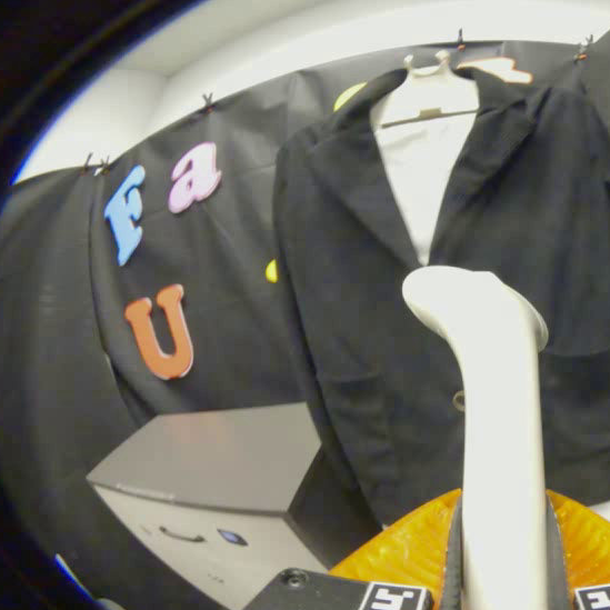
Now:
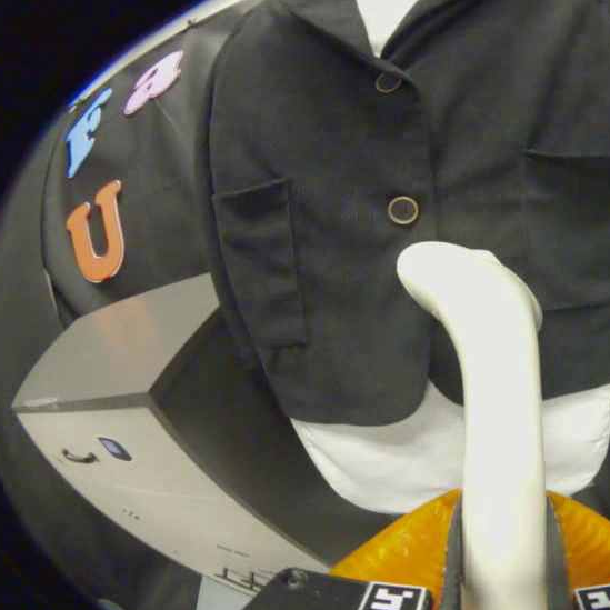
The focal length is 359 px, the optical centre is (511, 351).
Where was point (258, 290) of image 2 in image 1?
[362, 446]
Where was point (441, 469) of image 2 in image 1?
hidden
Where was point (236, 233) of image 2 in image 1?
[342, 408]
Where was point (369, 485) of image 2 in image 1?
hidden
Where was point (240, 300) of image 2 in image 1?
[347, 451]
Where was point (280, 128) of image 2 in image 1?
[360, 328]
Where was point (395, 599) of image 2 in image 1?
on the gripper
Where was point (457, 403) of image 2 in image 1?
hidden
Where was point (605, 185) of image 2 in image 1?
[604, 366]
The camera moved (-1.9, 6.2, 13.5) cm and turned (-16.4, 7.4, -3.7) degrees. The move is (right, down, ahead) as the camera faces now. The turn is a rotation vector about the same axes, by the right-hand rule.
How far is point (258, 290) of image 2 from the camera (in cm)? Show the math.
Same point in image 1: (362, 446)
Lens distortion: too large to triangulate
Depth ≈ 23.9 cm
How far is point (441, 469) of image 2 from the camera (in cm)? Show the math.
Same point in image 1: hidden, so can't triangulate
Depth ≈ 35.8 cm
